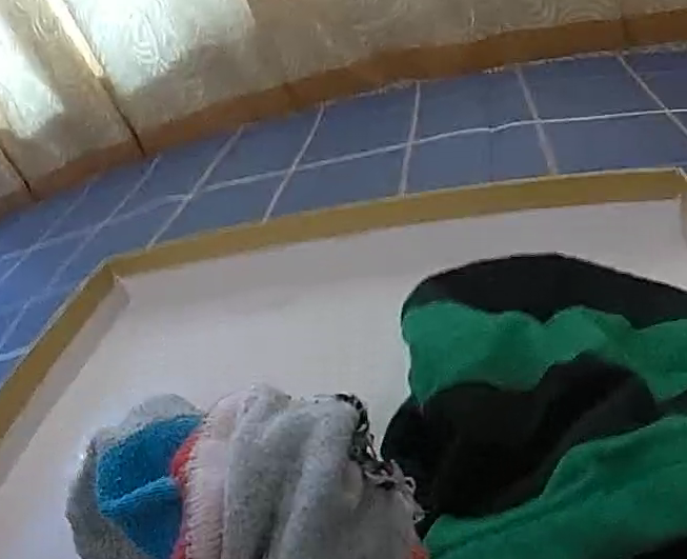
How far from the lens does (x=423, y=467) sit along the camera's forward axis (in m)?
0.154

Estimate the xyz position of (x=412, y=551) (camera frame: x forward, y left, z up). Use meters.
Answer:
(0.100, -0.012, -0.044)

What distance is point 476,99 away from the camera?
493mm

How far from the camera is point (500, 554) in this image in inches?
4.66

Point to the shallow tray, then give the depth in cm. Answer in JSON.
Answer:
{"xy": [0, 457], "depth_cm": 26.4}

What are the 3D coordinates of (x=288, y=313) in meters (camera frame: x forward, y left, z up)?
(0.295, 0.025, -0.015)

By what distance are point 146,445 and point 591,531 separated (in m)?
0.087

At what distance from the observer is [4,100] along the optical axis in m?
0.647

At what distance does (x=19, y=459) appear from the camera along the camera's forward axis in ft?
0.883

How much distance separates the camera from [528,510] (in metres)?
0.122

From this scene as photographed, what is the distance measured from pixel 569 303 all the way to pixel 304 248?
0.522 ft

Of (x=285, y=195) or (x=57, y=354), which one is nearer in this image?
(x=57, y=354)

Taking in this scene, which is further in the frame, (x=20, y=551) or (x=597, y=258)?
(x=597, y=258)

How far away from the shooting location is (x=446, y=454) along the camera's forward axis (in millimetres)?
148

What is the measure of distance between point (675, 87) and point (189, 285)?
1.207 ft

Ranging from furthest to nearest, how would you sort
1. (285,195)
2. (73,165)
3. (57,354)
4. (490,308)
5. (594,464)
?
(73,165)
(285,195)
(57,354)
(490,308)
(594,464)

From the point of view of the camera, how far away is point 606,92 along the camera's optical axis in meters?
0.439

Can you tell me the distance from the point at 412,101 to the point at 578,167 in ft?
0.698
